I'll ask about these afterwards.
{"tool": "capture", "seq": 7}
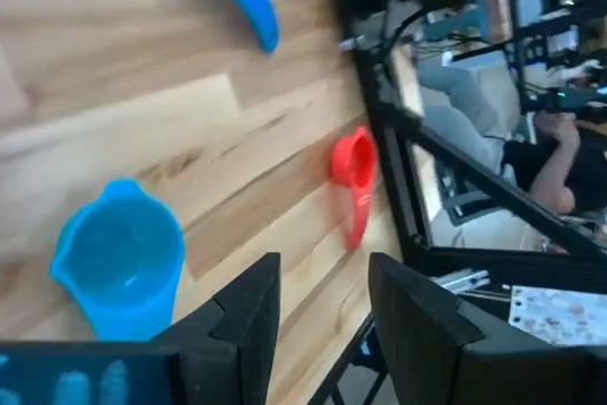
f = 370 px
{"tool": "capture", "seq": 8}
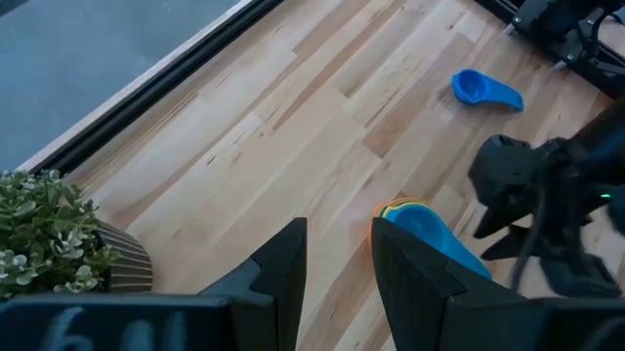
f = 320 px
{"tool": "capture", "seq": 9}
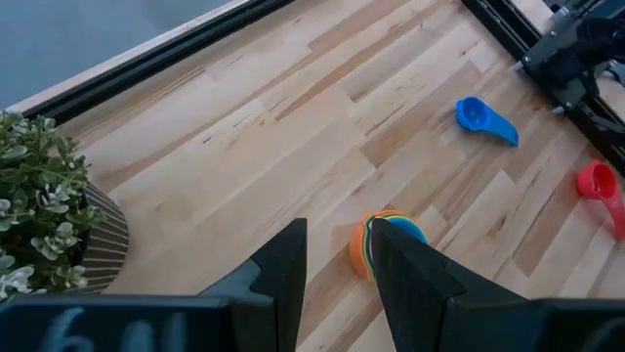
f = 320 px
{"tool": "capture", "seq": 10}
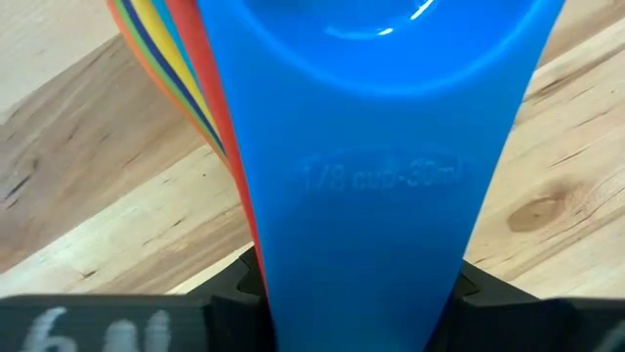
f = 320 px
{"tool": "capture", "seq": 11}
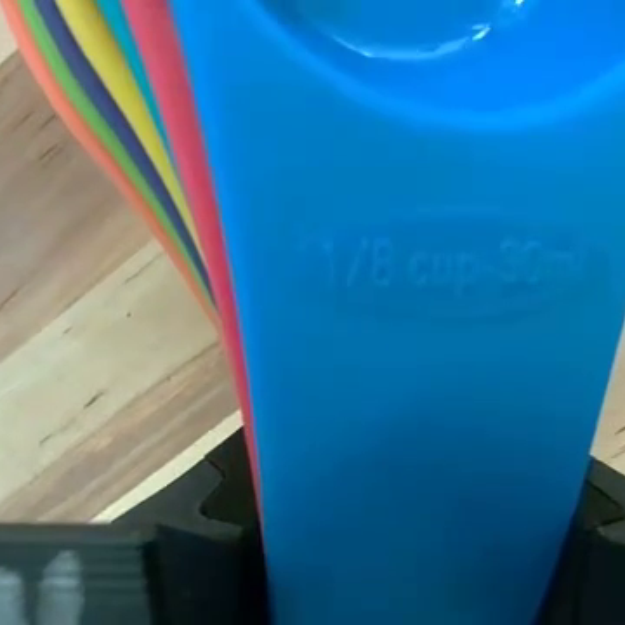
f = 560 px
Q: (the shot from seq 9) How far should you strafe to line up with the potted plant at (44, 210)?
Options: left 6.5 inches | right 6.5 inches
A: left 6.5 inches
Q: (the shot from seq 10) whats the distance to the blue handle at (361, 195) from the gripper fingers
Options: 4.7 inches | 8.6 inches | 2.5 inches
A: 2.5 inches
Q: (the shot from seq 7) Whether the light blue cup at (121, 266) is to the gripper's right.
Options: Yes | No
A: No
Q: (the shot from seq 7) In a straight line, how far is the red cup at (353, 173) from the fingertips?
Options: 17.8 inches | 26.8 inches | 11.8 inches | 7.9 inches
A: 11.8 inches
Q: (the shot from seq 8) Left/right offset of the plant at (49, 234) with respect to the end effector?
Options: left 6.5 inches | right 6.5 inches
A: left 6.5 inches
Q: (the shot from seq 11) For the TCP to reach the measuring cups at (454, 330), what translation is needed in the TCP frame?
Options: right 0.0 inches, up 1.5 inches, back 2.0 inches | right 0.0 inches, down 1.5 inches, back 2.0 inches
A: right 0.0 inches, up 1.5 inches, back 2.0 inches
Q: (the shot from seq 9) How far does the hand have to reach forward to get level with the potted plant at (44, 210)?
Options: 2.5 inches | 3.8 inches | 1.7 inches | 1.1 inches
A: 2.5 inches
